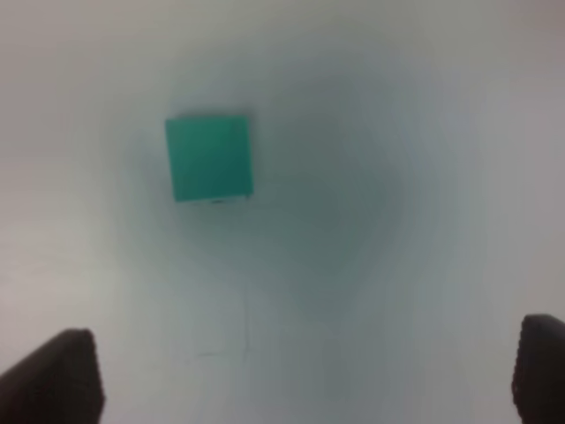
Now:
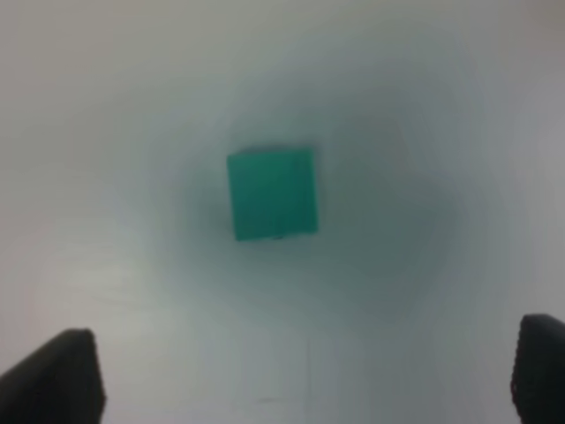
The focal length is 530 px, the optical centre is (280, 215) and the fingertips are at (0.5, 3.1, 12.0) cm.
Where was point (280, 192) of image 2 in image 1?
[217, 156]
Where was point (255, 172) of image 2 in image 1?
[192, 136]
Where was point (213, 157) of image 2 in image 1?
[151, 121]
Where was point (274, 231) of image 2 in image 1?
[212, 194]
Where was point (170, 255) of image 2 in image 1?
[109, 214]
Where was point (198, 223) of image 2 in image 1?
[136, 184]
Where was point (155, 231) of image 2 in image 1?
[93, 191]
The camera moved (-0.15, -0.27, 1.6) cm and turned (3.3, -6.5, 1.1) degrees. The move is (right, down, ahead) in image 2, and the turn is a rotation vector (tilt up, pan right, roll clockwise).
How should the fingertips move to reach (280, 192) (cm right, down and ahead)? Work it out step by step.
Same point in image 1: (217, 156)
Lens distortion: small
With the camera's turn undone = (217, 156) rotated by (-3.3, 6.5, -1.1) degrees = (277, 188)
Shift in y = 188 − 192 = -4 px, too small to triangulate
Depth ≈ 25.2 cm
Right of the camera = (x − centre x) × depth / focal length = (280 − 280) × 25.2 / 530 = 0.0 cm
Down from the camera = (y − centre y) × depth / focal length = (192 − 215) × 25.2 / 530 = -1.1 cm
Offset = (right, down, depth) − fingertips = (0.0, -1.1, 25.2) − (0.5, 3.1, 12.0) = (-0.5, -4.2, 13.2) cm
Between the fingers? no
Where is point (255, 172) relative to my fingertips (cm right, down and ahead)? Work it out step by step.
Same point in image 1: (192, 136)
Lens distortion: small
With the camera's turn undone = (192, 136) rotated by (-3.3, 6.5, -1.1) degrees = (252, 169)
Shift in x = 252 − 255 = -3 px, too small to triangulate
Depth ≈ 25.0 cm
Right of the camera = (x − centre x) × depth / focal length = (255 − 280) × 25.0 / 530 = -1.2 cm
Down from the camera = (y − centre y) × depth / focal length = (172 − 215) × 25.0 / 530 = -2.0 cm
Offset = (right, down, depth) − fingertips = (-1.2, -2.0, 25.0) − (0.5, 3.1, 12.0) = (-1.7, -5.1, 13.0) cm
Between the fingers? no
